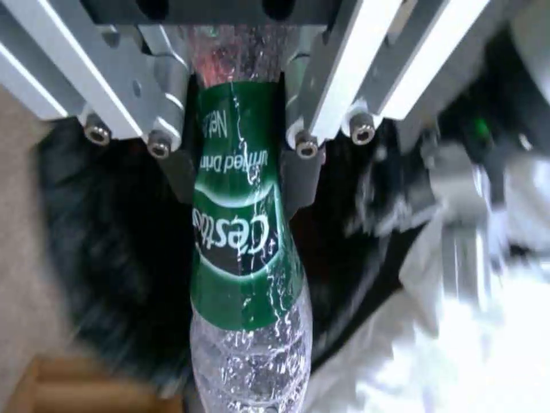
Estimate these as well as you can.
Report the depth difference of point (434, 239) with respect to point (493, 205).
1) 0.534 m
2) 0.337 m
2
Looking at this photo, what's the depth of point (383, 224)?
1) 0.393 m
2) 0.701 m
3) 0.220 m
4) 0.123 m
3
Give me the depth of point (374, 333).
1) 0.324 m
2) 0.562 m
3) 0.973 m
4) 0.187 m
2
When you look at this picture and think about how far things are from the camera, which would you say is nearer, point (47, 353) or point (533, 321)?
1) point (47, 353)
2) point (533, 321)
2
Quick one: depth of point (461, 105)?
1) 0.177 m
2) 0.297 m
1
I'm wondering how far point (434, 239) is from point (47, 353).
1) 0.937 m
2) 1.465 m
1
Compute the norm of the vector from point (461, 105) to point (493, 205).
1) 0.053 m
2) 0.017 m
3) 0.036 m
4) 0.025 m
1
